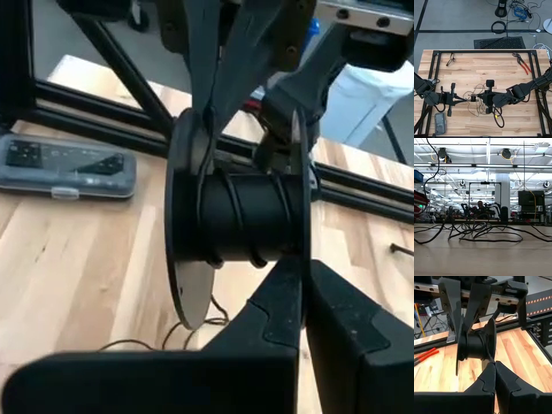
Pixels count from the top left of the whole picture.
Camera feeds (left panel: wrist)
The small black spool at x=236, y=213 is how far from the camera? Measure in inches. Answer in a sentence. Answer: In camera coordinates, the small black spool at x=236, y=213 has a depth of 4.6 inches.
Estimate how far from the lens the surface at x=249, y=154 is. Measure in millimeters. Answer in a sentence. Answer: The camera sees the surface at x=249, y=154 at a depth of 613 millimeters.
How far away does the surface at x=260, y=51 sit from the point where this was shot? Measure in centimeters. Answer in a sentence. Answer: The estimated depth of the surface at x=260, y=51 from the camera is 16.4 centimeters.
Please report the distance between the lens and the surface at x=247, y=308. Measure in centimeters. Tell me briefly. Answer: The surface at x=247, y=308 is at a depth of 7.2 centimeters.
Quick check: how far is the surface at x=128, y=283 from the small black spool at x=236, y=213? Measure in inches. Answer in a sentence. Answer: A string stretched from the surface at x=128, y=283 to the small black spool at x=236, y=213 would measure 13.2 inches.
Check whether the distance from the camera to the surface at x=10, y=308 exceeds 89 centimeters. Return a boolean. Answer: False
